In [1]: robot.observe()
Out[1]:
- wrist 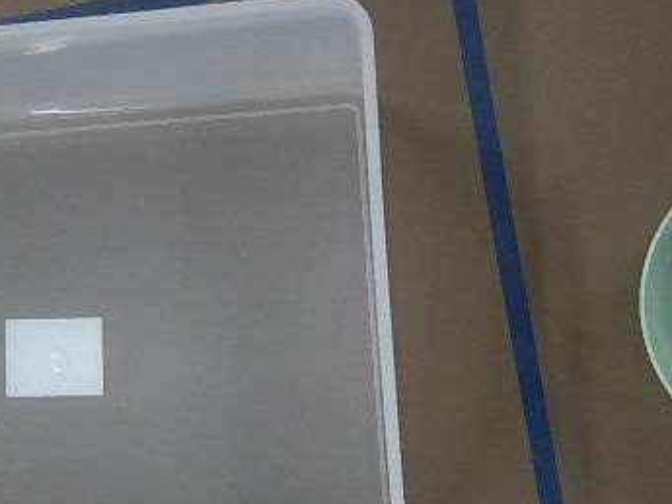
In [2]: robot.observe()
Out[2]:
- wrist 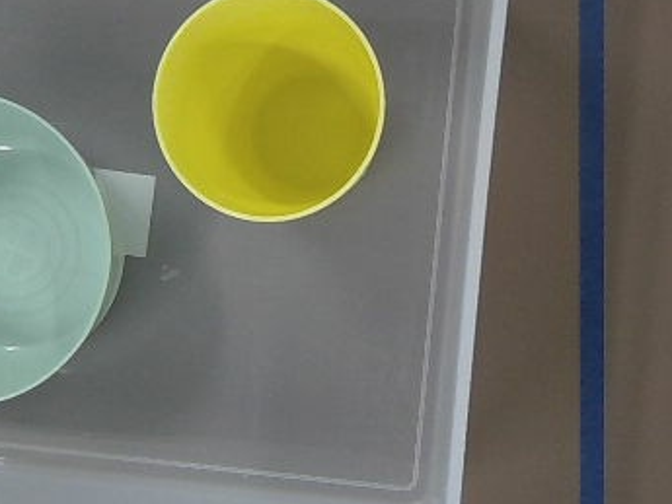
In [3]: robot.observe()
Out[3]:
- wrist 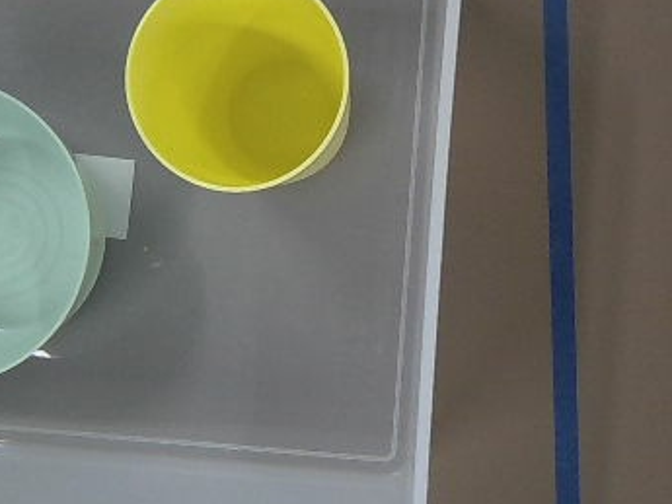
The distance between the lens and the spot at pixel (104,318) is 40.1 centimeters.
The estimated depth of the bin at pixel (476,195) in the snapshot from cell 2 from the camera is 27.9 centimeters.
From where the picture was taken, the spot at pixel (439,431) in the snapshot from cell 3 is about 38.2 centimeters away.
